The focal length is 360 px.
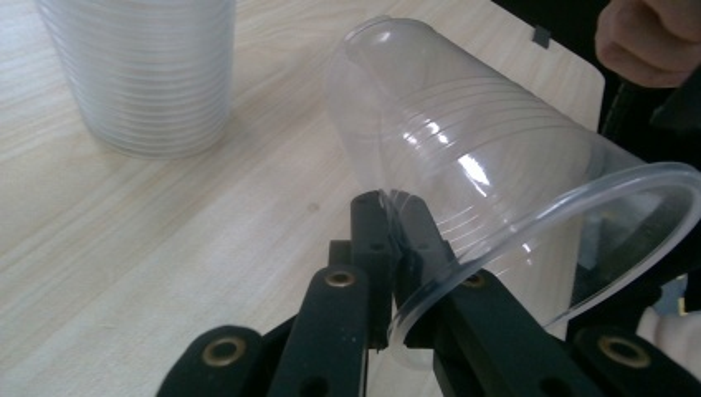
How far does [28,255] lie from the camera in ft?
0.45

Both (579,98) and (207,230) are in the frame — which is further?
(579,98)

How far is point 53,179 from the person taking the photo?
0.16m

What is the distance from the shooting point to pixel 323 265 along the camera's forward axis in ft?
0.57

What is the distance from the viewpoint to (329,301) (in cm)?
6.6

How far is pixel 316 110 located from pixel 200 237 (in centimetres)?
11.2

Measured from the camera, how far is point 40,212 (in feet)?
0.48

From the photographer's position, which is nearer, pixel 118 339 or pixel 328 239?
pixel 118 339

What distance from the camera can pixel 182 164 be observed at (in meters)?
0.18

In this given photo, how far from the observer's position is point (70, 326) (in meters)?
0.13

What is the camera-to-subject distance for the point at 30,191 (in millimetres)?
151

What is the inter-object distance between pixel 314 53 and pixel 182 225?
16.5cm

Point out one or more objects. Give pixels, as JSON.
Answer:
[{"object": "cup", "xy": [478, 157]}]

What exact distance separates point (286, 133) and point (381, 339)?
0.520 feet

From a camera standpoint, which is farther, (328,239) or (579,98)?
(579,98)

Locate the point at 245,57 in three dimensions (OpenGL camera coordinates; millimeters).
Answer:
(-71, 95, -240)

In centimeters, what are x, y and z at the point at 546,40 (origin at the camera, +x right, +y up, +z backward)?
(23.1, 18.7, -42.1)

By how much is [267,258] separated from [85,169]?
0.304 ft
